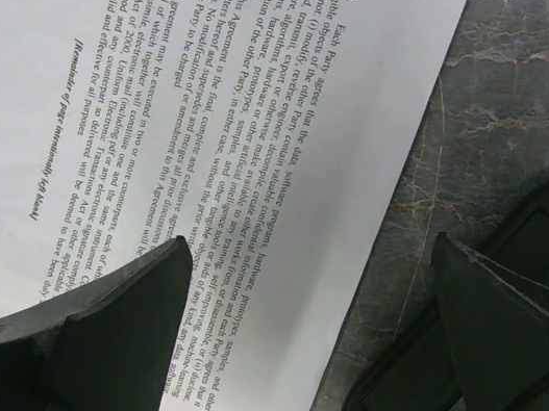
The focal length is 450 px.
Query: Of the two, pixel [108, 222] and pixel [406, 362], which is closest to the camera?
a: pixel [108, 222] b: pixel [406, 362]
Result: b
Query: In this image, is pixel [158, 58] over 10 centimetres away from the camera?
a: No b: Yes
Result: b
Query: Pick the farther one: pixel [42, 405] or pixel [312, 152].
a: pixel [42, 405] b: pixel [312, 152]
Result: b
